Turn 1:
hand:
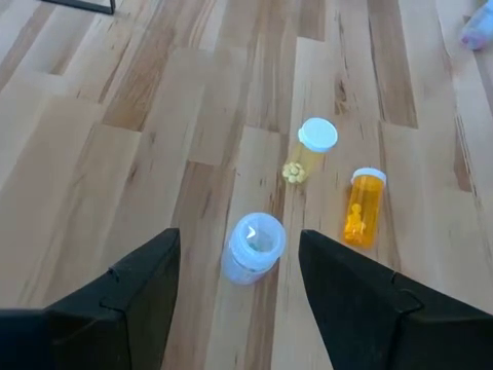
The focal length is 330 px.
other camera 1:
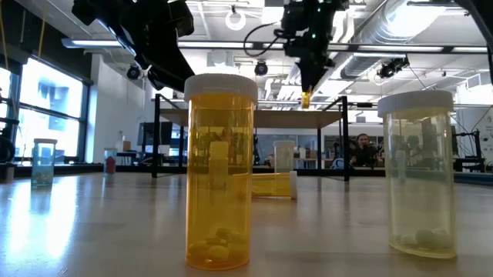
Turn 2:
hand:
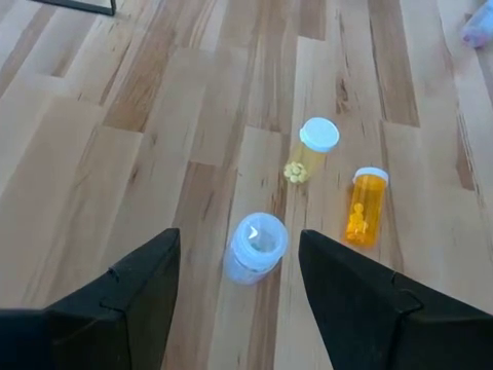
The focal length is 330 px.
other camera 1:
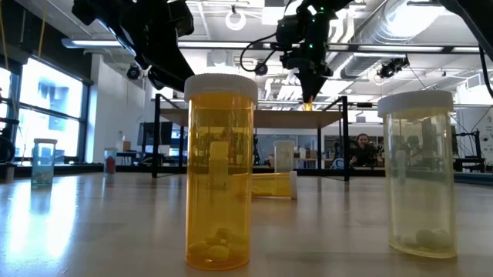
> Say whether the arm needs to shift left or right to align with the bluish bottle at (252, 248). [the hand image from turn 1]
Right
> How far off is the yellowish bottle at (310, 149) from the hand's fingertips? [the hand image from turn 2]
0.153 m
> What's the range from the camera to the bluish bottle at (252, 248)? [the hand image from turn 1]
0.203 m
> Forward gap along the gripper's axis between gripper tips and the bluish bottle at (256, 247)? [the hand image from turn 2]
0.083 m
